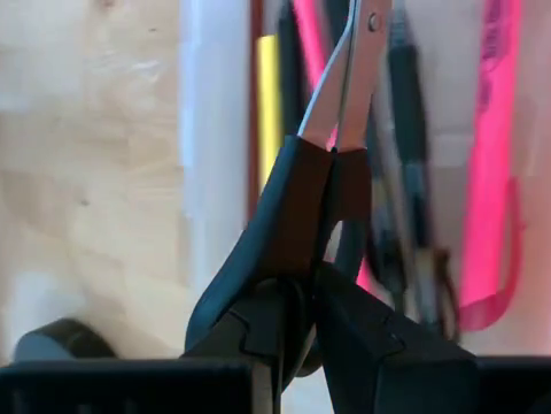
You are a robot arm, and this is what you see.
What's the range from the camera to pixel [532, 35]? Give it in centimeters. 11.9 centimeters from the camera.
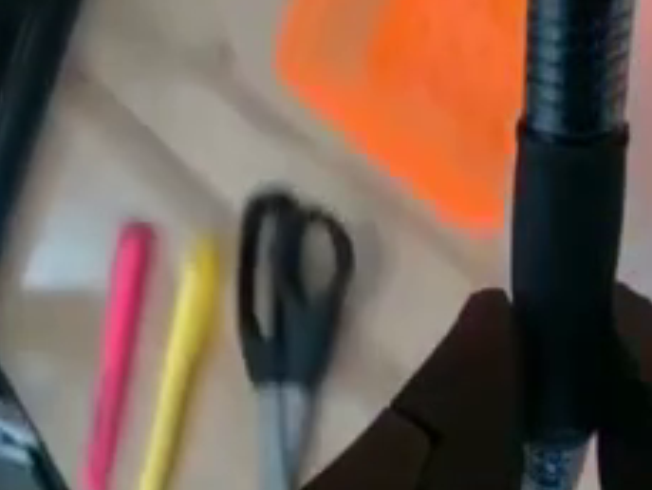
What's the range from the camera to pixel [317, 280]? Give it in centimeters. 35.4 centimeters from the camera.
